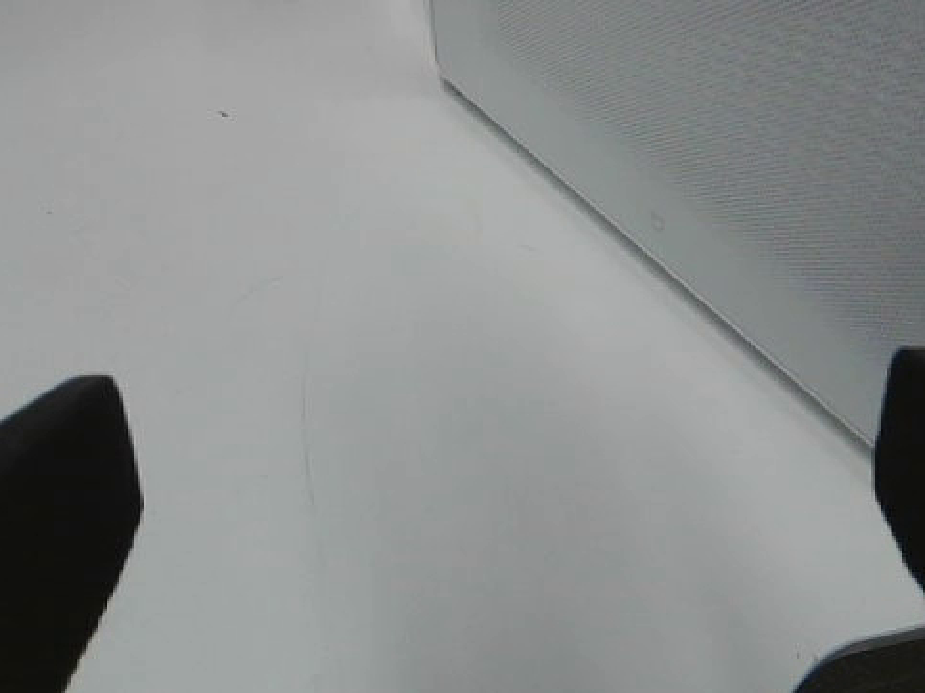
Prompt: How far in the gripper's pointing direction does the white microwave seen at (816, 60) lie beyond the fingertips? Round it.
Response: About 0.20 meters.

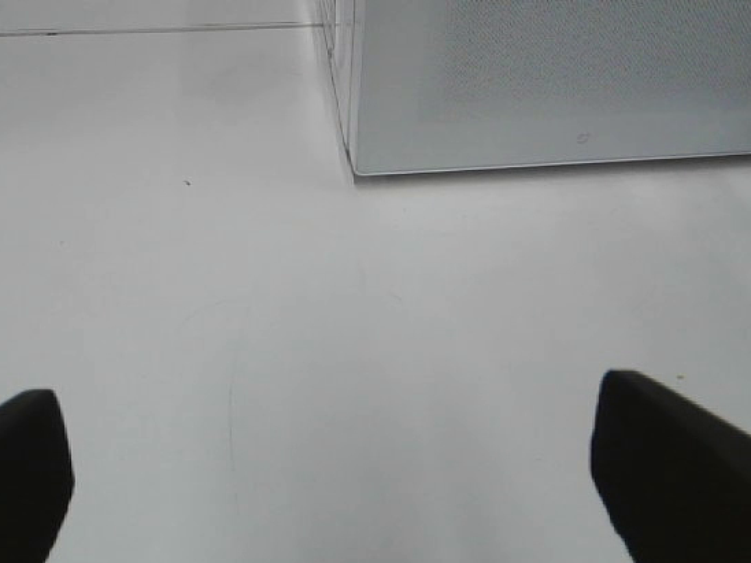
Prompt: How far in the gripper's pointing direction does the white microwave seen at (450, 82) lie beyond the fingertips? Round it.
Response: About 0.38 meters.

